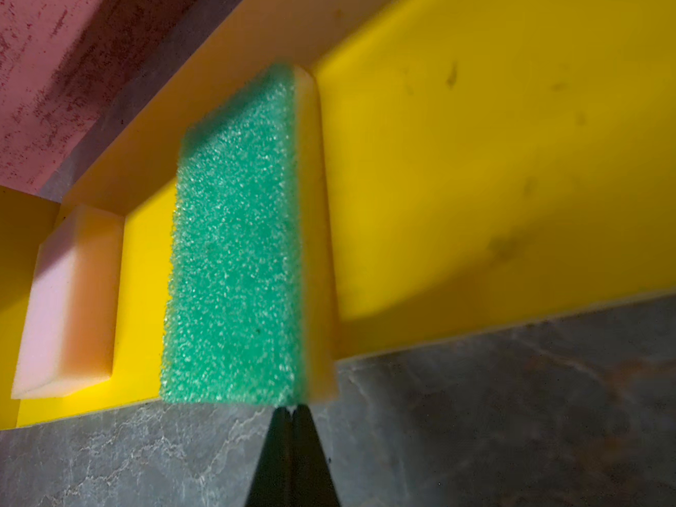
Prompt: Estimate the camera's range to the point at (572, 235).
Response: Close to 8.9 cm.

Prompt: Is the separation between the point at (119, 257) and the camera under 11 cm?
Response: no

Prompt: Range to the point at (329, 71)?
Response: The depth is 14.1 cm.

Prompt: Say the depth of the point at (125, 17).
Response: Looks like 28.6 cm.

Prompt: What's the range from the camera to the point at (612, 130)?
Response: 8.8 cm.

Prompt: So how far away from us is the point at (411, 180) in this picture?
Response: About 11.2 cm.

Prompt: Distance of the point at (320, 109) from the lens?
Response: Estimated at 13.8 cm.

